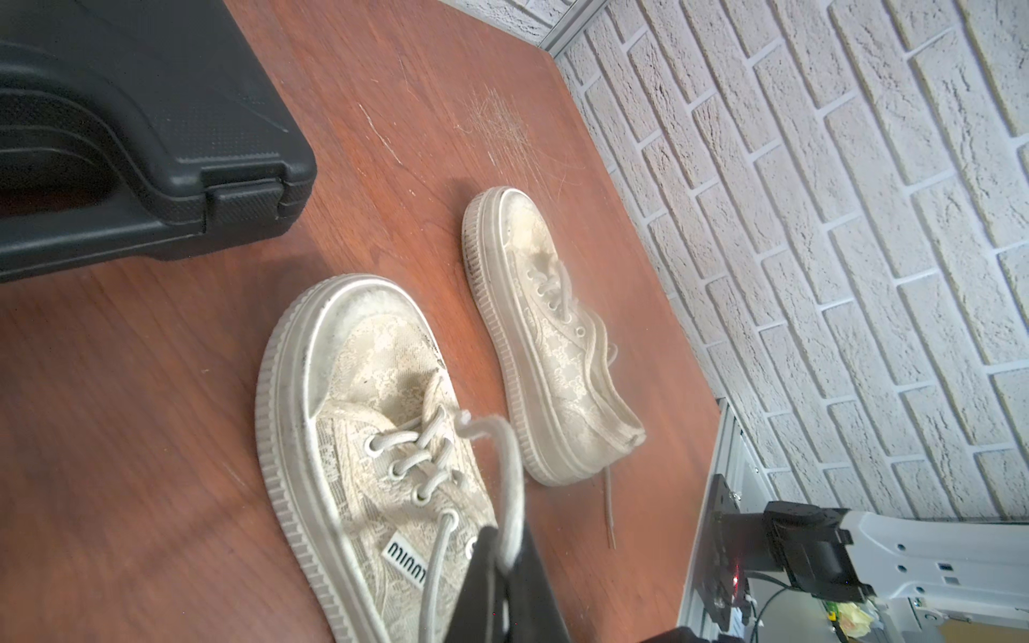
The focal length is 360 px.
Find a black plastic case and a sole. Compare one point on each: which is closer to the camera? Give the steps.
Black plastic case: pixel (144, 114), depth: about 13.2 cm
Sole: pixel (537, 427), depth: about 28.0 cm
Comparison: 13.2 < 28.0
Closer: black plastic case
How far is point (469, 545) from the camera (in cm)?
16.7
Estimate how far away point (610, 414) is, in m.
0.271
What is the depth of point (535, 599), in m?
0.069
